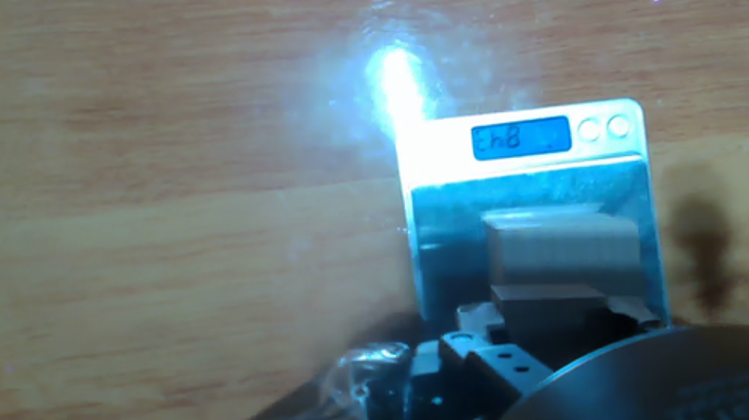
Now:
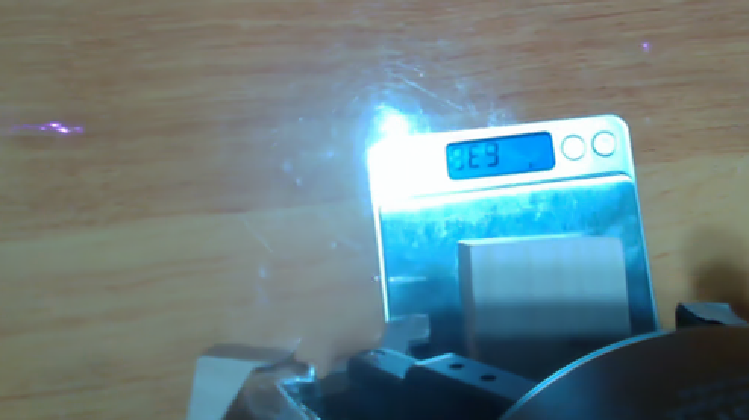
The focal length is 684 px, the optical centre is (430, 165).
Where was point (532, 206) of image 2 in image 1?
[552, 185]
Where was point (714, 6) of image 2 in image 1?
out of view
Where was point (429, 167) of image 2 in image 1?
[456, 148]
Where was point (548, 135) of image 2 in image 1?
[565, 119]
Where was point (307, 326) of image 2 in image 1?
[342, 294]
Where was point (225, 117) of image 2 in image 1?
[261, 101]
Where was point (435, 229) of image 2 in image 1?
[462, 206]
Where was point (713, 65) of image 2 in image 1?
[723, 49]
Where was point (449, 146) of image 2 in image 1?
[474, 129]
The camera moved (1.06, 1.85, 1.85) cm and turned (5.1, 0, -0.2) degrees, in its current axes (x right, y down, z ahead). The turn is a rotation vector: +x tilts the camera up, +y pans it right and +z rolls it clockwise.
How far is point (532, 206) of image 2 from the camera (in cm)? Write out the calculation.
Same point in image 1: (552, 185)
Lens distortion: small
Without the rotation = (552, 185) rotated by (-5.1, 0, 0.2) degrees = (553, 247)
Disparity in y = 247 − 206 = 41 px
Pixels from centre = 247 − 165 = 82 px
Depth = (focal length × move down − pixels from centre × move ahead) / disparity = (684 × 1.85 − 82 × 1.85) / 41 = (1265.4 − 151.7) / 41 = 1113.7 / 41 = 27.2 cm
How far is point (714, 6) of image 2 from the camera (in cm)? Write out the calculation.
Same point in image 1: out of view, so can't triangulate
Depth by eye ≈ 29.5 cm
